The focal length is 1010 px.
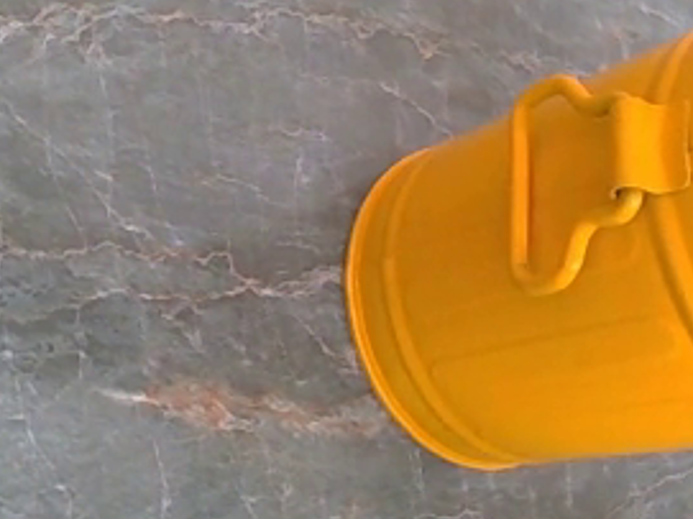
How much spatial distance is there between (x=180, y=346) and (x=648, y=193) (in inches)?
4.28

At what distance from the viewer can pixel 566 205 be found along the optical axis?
0.197 m

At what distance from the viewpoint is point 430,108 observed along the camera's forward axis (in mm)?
295

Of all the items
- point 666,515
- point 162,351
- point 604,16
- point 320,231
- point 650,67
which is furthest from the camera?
point 604,16

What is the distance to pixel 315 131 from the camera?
267mm

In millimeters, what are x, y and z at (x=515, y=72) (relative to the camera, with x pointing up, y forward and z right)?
(60, 321, 54)

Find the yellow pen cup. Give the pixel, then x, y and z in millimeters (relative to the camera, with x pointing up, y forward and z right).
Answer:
[581,274], at (-3, 196, 46)

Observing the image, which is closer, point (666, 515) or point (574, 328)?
point (574, 328)

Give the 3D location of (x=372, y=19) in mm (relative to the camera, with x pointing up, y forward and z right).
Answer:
(69, 289, 7)

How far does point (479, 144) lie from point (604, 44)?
0.139 metres

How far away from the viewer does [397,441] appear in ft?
0.854

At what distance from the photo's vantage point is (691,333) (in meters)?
0.184

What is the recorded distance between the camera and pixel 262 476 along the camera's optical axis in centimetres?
23.5

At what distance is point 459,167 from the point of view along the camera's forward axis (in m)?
0.239

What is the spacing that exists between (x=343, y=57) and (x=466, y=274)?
0.086 m

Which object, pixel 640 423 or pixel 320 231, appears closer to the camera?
pixel 640 423

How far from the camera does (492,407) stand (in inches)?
9.28

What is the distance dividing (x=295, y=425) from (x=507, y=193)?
77mm
